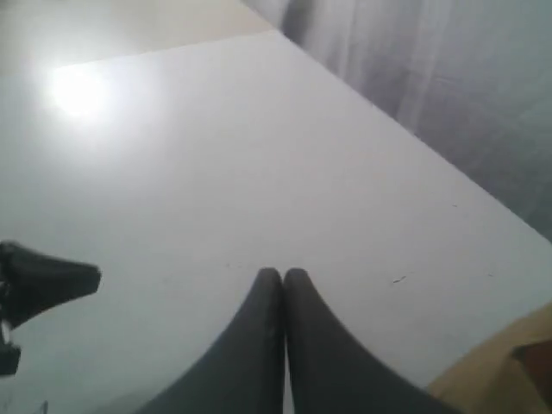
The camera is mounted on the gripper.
Query: I need to know: is the point at (x=336, y=114) nearer the camera than the point at (x=508, y=297) is?
(A) Yes
(B) No
Result: B
Query: I need to know: is the point at (x=277, y=75) nearer the camera than the point at (x=82, y=380) is?
(A) Yes
(B) No
Result: B
Query: I need to know: is the point at (x=428, y=33) nearer the camera than the point at (x=536, y=143) is?
(A) Yes
(B) No
Result: B
Query: Estimate the distance that separates the point at (x=144, y=392) and the point at (x=277, y=75).
(A) 173 cm
(B) 66 cm
(C) 107 cm
Result: B
Query: Depth of the point at (x=144, y=392) from the viewer?
(A) 22 cm
(B) 12 cm
(C) 43 cm
Result: C
